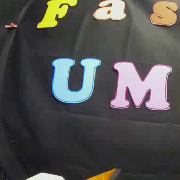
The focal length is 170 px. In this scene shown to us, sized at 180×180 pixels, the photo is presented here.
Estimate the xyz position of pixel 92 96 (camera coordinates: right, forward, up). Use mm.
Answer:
(16, 1060, -43)

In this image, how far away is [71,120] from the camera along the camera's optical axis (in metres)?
1.065

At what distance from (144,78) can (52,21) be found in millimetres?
892

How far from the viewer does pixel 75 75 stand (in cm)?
111.4

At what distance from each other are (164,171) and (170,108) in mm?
463

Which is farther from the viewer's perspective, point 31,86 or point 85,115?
point 31,86

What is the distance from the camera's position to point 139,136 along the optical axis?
946 millimetres

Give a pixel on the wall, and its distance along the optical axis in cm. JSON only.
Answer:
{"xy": [151, 140], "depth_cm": 92.5}

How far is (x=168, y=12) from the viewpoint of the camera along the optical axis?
1058 millimetres

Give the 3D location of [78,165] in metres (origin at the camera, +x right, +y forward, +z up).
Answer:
(-0.112, 1.019, -0.531)

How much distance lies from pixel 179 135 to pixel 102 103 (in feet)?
1.695

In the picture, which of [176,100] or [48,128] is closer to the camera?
[176,100]

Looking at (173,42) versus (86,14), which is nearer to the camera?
(173,42)

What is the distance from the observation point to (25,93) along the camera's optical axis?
3.876ft

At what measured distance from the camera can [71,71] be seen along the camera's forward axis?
1.126 metres

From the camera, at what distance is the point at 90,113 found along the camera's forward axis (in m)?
1.041

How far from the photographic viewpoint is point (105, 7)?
46.57 inches

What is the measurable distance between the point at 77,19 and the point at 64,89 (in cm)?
60.3
